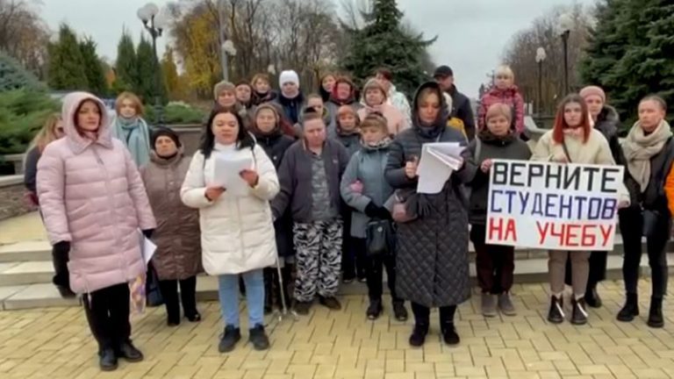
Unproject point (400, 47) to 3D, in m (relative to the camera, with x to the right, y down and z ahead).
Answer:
(2.24, -5.00, 21.75)

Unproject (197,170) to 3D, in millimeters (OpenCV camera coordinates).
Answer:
(-1023, -139, 4535)

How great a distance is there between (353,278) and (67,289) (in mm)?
2632

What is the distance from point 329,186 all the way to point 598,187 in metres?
2.12

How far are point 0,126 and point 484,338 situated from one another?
33.4 feet

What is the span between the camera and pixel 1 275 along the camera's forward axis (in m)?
6.52

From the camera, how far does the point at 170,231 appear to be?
198 inches

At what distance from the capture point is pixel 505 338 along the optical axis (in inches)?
186

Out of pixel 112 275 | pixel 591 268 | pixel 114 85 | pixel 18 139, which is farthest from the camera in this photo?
pixel 114 85

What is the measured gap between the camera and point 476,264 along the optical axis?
5262mm

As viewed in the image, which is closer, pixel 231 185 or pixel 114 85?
pixel 231 185

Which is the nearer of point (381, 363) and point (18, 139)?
point (381, 363)

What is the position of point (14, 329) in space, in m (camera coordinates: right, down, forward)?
(-2.88, 1.25, 5.52)

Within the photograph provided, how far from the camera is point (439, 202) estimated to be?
14.4 ft

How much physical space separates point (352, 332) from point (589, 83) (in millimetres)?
16893

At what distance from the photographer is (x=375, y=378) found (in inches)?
162

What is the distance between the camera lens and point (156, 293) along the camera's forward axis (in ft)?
18.9

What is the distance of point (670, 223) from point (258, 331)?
10.7 ft

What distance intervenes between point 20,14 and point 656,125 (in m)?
59.1

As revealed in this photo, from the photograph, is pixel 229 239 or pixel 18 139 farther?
pixel 18 139

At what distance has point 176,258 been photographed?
16.5 feet

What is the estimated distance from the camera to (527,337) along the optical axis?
15.5 feet

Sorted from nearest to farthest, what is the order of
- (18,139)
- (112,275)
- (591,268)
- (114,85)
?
(112,275)
(591,268)
(18,139)
(114,85)
